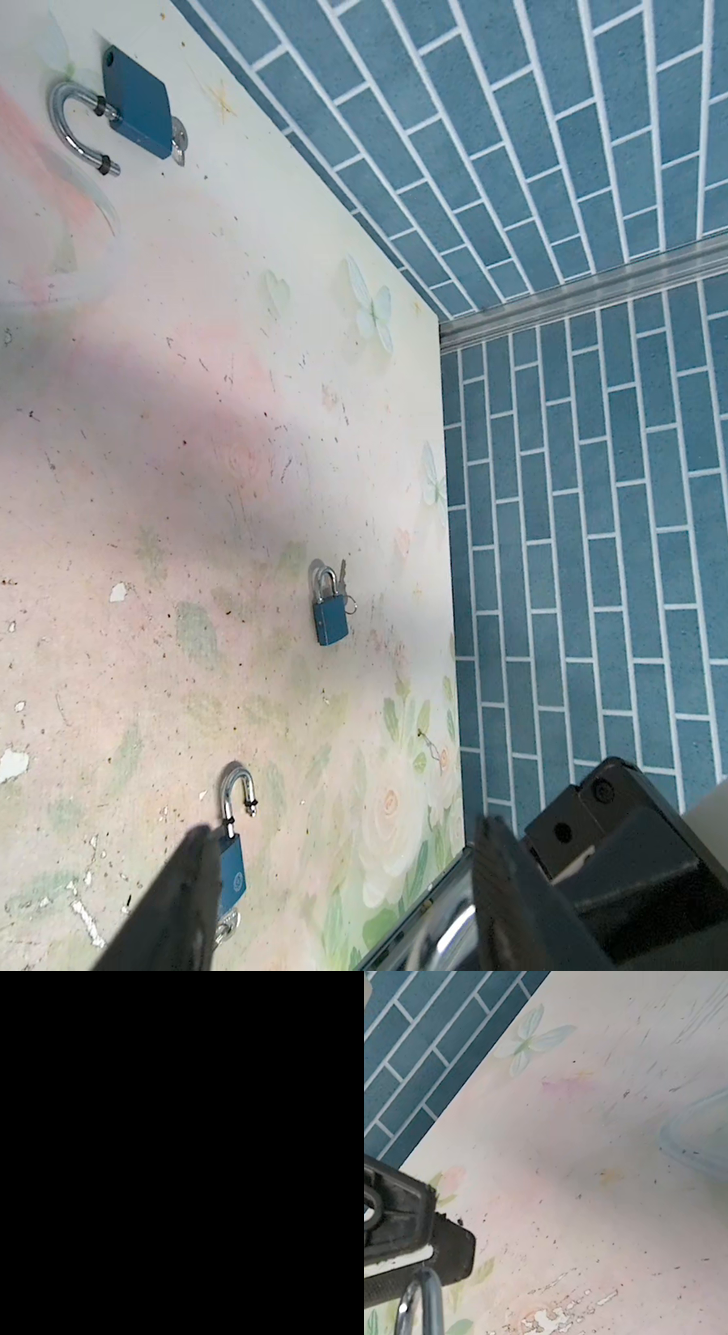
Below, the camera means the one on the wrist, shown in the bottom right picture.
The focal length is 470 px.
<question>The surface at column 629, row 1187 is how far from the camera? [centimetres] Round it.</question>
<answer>42</answer>
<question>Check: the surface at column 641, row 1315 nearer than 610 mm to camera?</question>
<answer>yes</answer>
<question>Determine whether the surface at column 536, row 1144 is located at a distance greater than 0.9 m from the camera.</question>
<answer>no</answer>
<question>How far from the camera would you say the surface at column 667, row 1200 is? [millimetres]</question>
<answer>393</answer>
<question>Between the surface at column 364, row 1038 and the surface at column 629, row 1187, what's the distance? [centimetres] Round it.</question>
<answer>39</answer>
